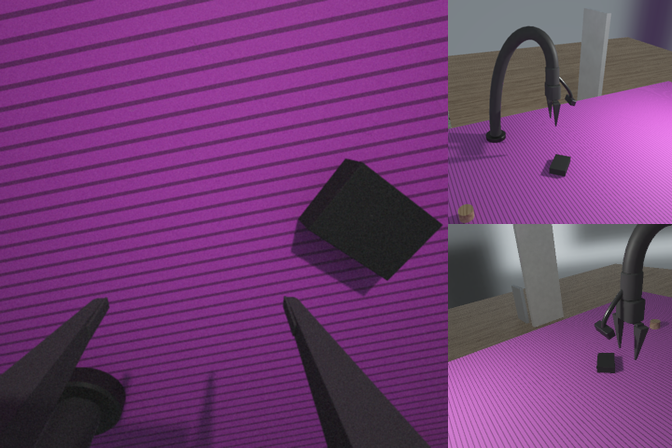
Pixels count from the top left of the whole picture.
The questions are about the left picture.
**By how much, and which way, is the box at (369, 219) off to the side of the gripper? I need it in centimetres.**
right: 13.0 centimetres

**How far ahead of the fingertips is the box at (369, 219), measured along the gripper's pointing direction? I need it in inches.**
4.2 inches

